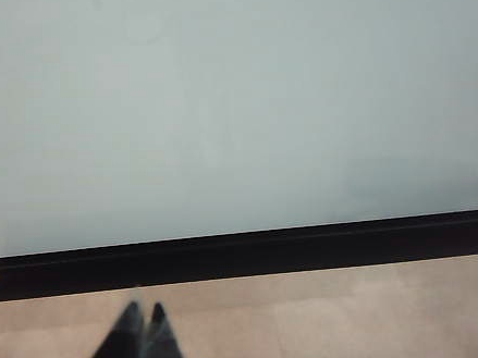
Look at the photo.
By how much should the gripper move forward to bring its tips level with the whiteboard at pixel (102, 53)? Use a full sentence.
Answer:
The fingertips would draw level with the whiteboard after a forward move of 0.354 metres.
How big is the sideways gap from the hand to the whiteboard, and which way? Use a full sentence.
Answer:
Taken left-right from the claw, the whiteboard is located 0.073 metres to the left.
